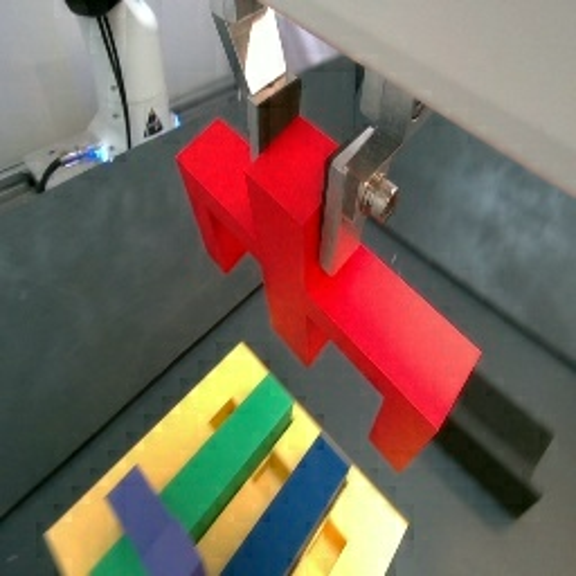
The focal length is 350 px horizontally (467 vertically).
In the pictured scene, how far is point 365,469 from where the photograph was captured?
41.2 cm

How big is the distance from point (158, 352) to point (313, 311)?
1.158 feet

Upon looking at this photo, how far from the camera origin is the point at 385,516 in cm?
33.2

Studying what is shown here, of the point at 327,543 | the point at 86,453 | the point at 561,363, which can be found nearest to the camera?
the point at 327,543

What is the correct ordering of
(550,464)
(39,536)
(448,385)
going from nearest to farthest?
(448,385) < (39,536) < (550,464)

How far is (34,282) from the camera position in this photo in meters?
0.378

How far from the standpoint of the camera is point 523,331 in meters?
0.545

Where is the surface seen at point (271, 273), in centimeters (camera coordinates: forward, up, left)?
(16.4, 0.6, 0.5)

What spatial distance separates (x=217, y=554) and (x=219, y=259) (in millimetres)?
204

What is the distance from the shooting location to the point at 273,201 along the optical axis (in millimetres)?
127

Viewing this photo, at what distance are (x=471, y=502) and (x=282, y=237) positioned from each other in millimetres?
393

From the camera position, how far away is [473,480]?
1.354 feet

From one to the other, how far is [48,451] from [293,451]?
0.266m

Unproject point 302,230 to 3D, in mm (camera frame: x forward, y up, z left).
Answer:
(122, 15, -7)

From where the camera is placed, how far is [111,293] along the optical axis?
0.423 m

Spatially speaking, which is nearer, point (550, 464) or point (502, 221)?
point (550, 464)

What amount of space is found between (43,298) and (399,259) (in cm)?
52.6

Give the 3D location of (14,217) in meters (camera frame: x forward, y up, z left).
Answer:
(0.368, 0.058, 0.282)

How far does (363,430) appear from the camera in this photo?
1.440 ft

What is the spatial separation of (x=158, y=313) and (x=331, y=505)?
0.903ft

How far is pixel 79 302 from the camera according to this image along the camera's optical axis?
1.323 ft

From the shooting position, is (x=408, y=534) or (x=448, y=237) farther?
(x=448, y=237)

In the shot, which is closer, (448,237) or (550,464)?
(550,464)
